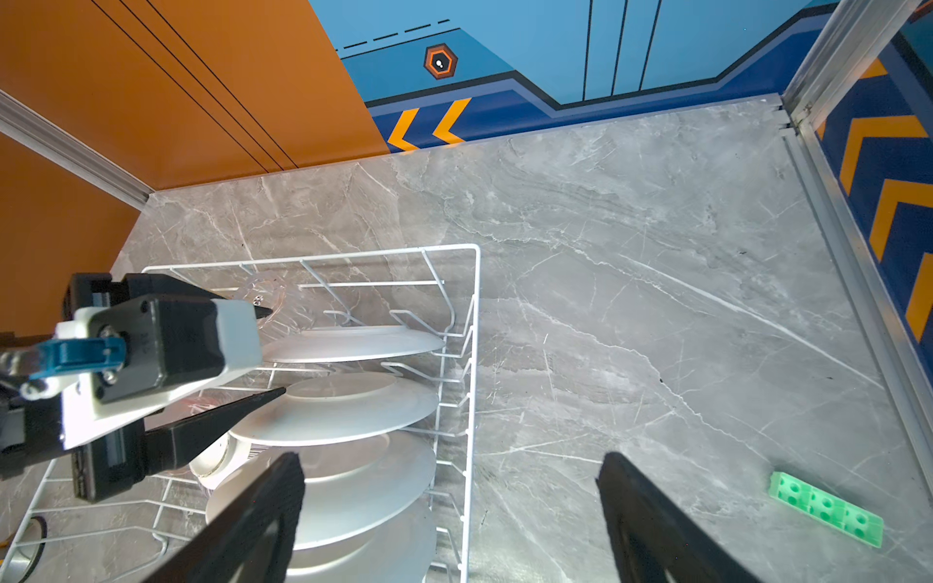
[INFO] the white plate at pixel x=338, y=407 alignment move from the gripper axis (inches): 3.4 to the left, then 4.2 down
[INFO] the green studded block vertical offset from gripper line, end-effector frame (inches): 6.8 down
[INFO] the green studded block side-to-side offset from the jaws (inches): 11.4 to the right
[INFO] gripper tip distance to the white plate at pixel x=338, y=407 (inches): 7.3
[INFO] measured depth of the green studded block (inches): 9.9
